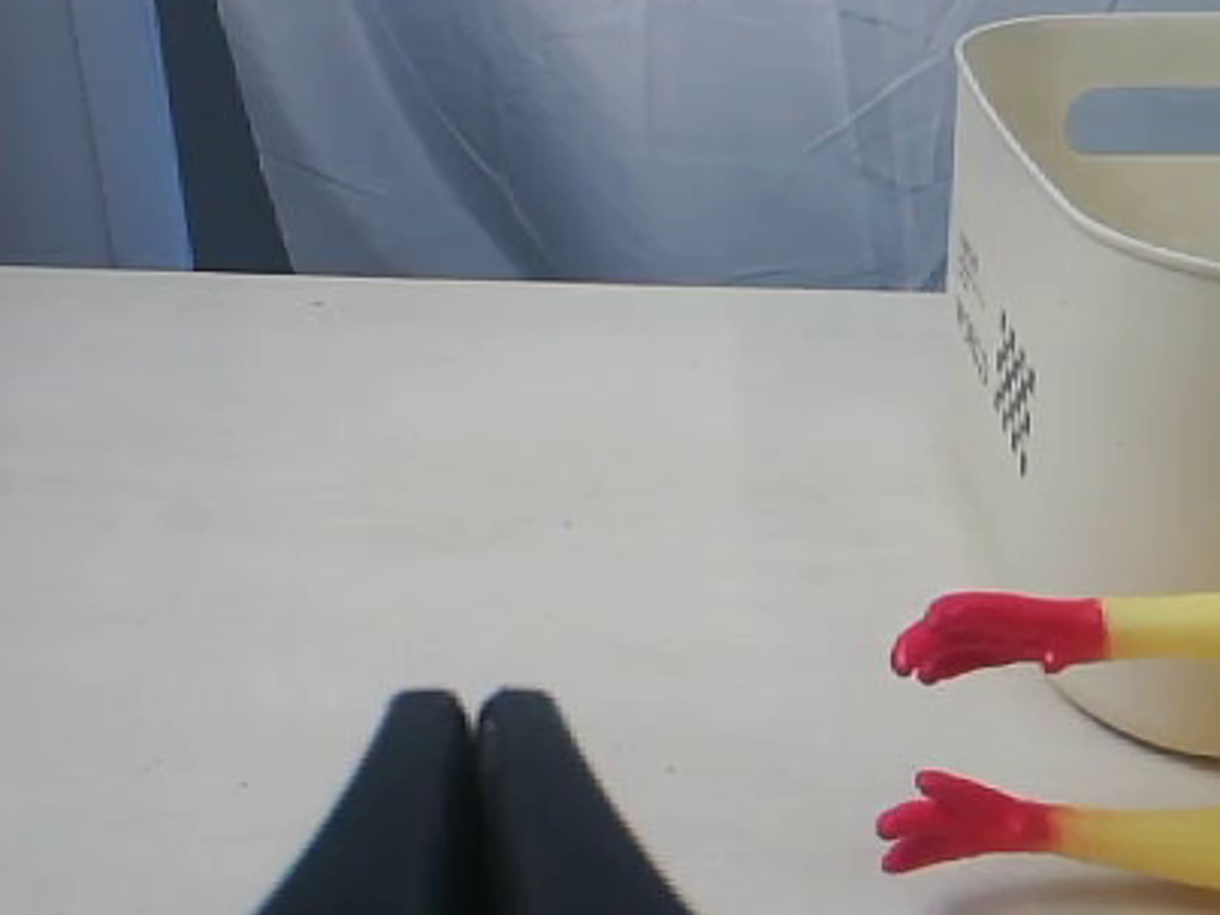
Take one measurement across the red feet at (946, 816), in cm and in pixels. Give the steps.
Physical span ≈ 3.8 cm
Edges: (877, 827), (1035, 803)
Apparent span = √((1035 − 877)² + (827 − 803)²) = 160 px
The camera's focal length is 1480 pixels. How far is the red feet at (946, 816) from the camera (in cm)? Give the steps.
Depth = focal length × physical span ÷ apparent span = 1480 × 3.8 ÷ 160 = 35.1 cm
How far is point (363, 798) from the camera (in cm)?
9.7
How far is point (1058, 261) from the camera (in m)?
0.393
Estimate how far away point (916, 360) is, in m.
0.612
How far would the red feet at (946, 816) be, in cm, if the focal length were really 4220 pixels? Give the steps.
Depth = focal length × physical span ÷ apparent span = 4220 × 3.8 ÷ 160 = 100.2 cm
